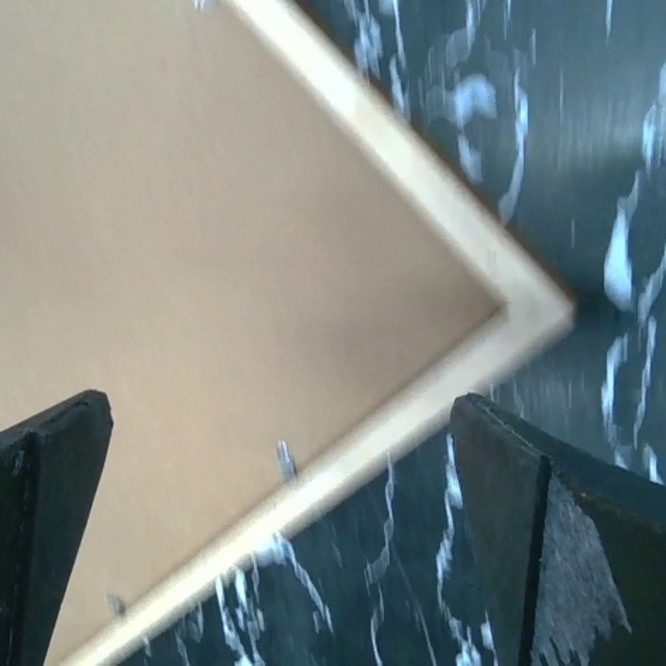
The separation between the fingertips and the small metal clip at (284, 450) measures 15 centimetres.
